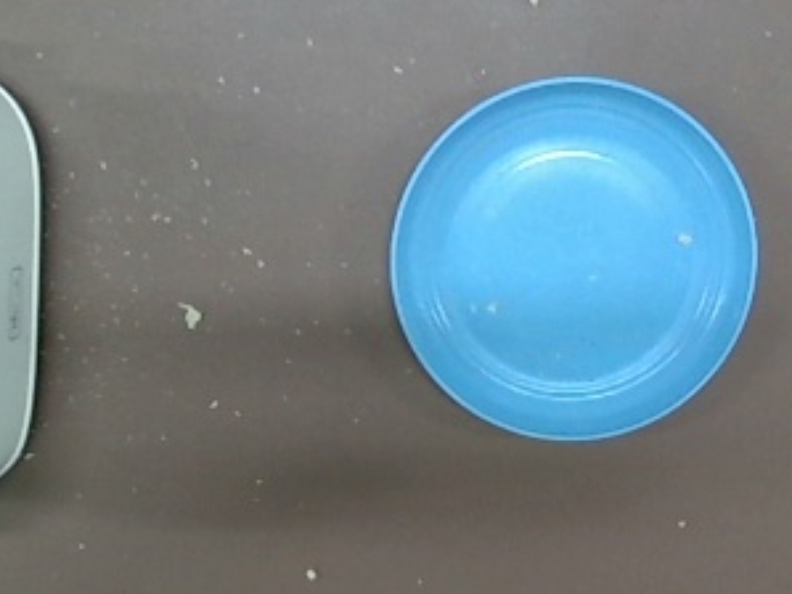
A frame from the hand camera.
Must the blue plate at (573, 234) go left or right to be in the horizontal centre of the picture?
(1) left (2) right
1
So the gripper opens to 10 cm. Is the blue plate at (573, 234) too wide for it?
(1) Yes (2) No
1
